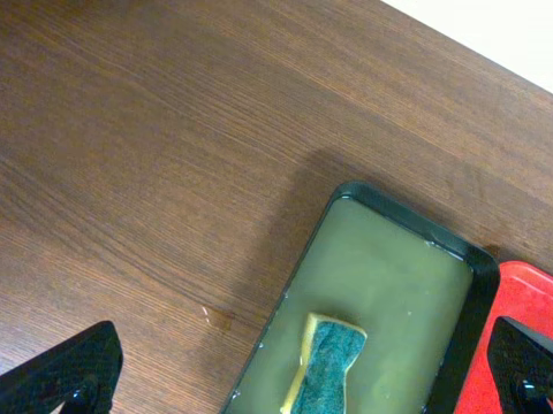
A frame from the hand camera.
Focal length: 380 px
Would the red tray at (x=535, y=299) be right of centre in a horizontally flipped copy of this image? No
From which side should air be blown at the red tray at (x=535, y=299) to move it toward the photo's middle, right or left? Right
